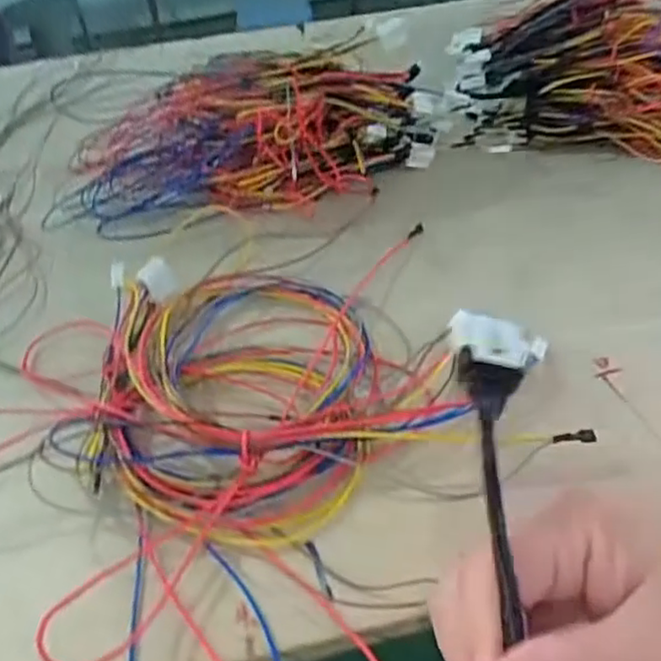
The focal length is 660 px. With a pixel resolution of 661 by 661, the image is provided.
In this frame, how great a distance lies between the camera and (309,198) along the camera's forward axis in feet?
2.237

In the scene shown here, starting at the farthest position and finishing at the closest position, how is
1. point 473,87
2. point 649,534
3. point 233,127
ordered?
point 473,87 → point 233,127 → point 649,534

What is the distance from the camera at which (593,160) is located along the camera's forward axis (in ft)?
2.365

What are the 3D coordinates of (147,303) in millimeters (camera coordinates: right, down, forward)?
(-147, -21, 528)

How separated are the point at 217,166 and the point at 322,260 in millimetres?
181

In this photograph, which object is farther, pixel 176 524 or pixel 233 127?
pixel 233 127

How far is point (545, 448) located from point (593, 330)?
0.471 ft

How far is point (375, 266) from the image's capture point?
55.9cm

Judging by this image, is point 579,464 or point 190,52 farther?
point 190,52

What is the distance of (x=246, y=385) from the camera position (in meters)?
0.447

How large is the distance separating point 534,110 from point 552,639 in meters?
0.687

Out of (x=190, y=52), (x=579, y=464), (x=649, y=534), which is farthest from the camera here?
(x=190, y=52)

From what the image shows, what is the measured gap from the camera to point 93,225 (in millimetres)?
647

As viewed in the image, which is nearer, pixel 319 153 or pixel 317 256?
pixel 317 256

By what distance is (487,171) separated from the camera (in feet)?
2.317

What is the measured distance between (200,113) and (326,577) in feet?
1.637

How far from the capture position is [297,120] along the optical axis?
640mm

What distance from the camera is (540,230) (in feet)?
2.063

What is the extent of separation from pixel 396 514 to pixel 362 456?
4.7 centimetres

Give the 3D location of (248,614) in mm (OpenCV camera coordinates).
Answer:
(-40, 139, 320)

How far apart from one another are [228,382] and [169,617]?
6.65 inches

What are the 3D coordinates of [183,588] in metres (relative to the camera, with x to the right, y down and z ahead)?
(-0.075, 0.131, 0.331)

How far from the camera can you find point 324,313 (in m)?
0.515
